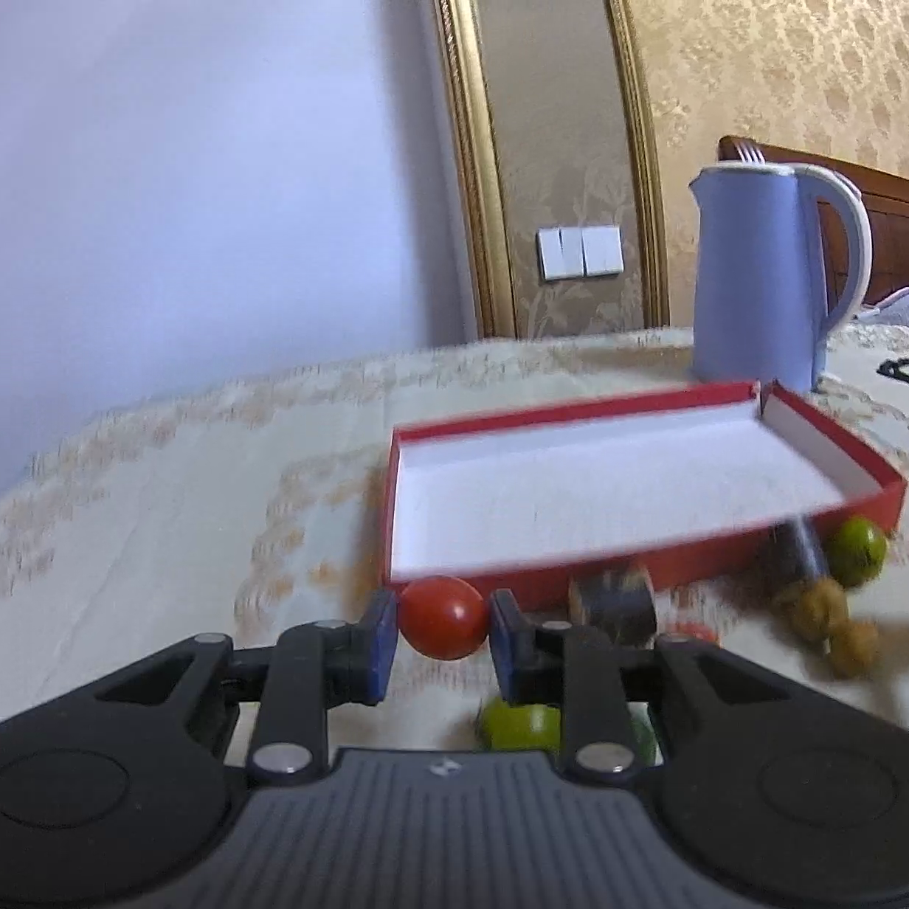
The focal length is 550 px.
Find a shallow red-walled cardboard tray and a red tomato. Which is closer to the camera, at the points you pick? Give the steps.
Shallow red-walled cardboard tray: at (682, 481), depth: about 35.2 cm
Red tomato: at (441, 611), depth: about 14.0 cm
Compare the depths: 14.0 < 35.2
Closer to the camera: red tomato
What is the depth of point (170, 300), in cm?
89.6
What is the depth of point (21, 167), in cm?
70.0
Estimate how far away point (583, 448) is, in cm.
41.3
